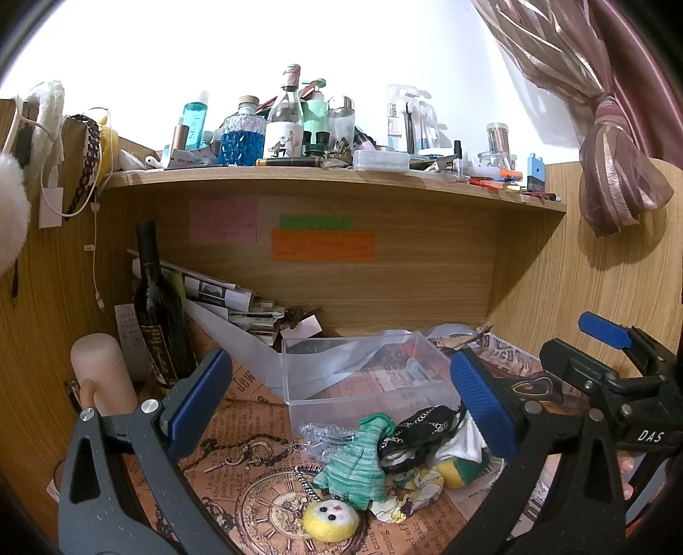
Input: From the camera, how far is point (488, 177)? [m]
Output: 0.347
Input: Depth of point (377, 246) from the viewer? [m]
Output: 0.524
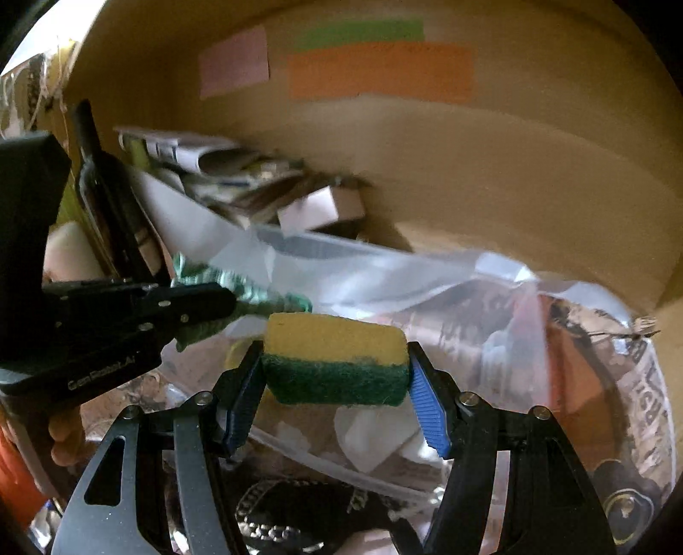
Input: From the camera, how far is point (298, 239)? [m]
Output: 0.242
Input: Depth of point (260, 204) from the viewer? [m]
Output: 0.254
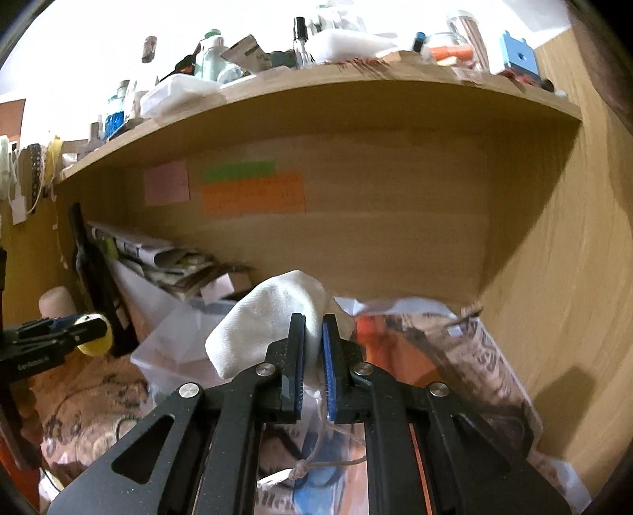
Input: From the camera, how far is point (113, 368)? [m]
Output: 0.286
Input: Depth of point (476, 269) from the viewer? [m]
Output: 0.352
